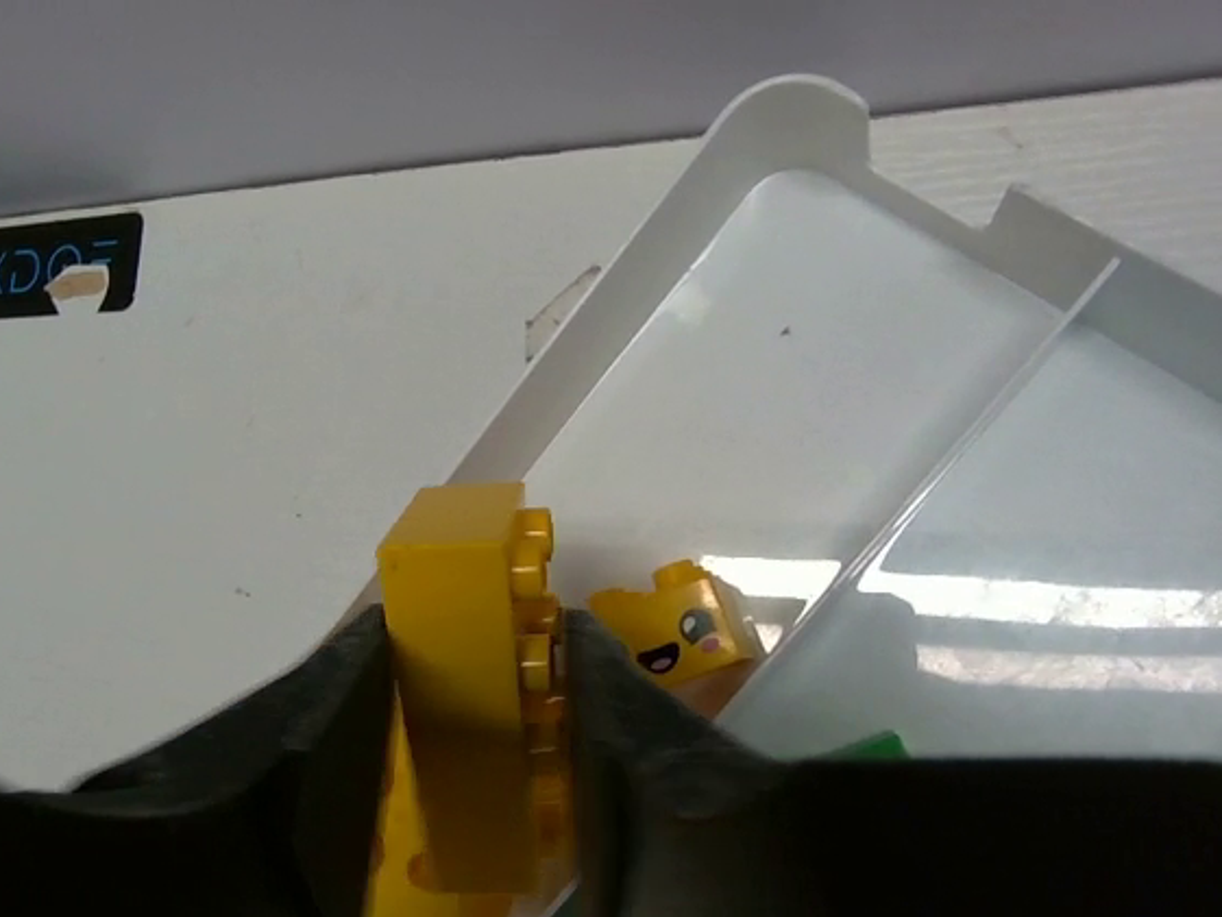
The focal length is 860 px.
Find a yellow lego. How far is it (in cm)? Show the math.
Pixel: (682, 630)
Opposite edges: (654, 574), (694, 676)
Size in the image = √((694 − 654)² + (676 − 574)²) = 110 px
Real size ≈ 2.3 cm
Distance from the camera = focal length × real size ÷ size in the image = 860 × 2.3 ÷ 110 = 18.0 cm
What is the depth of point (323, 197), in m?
0.26
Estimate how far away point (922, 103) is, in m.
0.20
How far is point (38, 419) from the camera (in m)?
0.29
